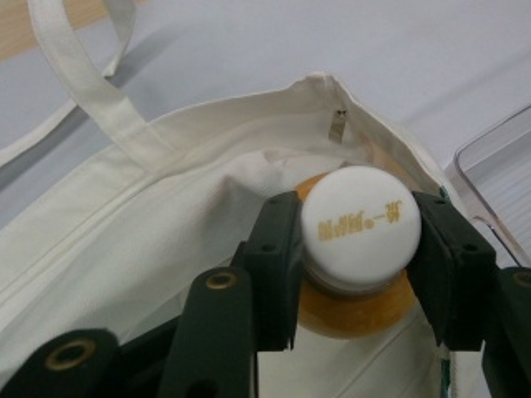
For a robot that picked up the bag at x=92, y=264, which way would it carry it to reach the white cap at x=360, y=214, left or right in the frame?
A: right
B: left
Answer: A
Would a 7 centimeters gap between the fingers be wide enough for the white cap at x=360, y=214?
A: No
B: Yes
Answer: B
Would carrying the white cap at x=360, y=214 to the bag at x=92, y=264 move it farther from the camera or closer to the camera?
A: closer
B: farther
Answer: B
